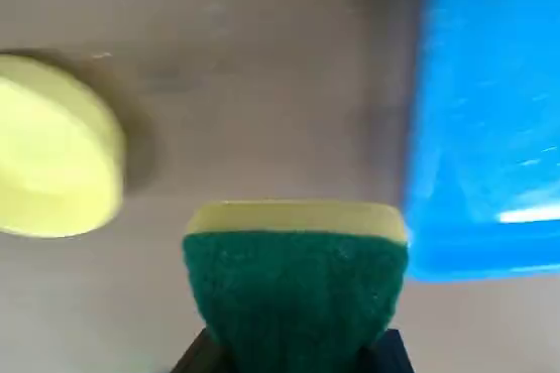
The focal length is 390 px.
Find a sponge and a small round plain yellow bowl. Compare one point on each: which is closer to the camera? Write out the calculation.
Sponge: pixel (297, 281), depth ≈ 10.7 cm
Small round plain yellow bowl: pixel (54, 185), depth ≈ 25.8 cm
Compare the depths: 10.7 < 25.8
Answer: sponge
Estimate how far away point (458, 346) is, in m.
0.523
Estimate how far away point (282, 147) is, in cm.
28.0
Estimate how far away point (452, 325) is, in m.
0.481
